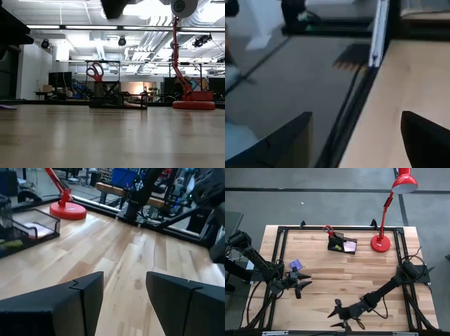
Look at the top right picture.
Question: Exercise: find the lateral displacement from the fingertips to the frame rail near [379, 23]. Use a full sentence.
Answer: With respect to the gripper tips, the lateral displacement of the frame rail near [379, 23] is 6 cm right.

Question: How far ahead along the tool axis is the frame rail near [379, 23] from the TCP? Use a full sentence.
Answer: In the pointing direction, the distance still to close between the jaws and the frame rail near [379, 23] is 30 cm.

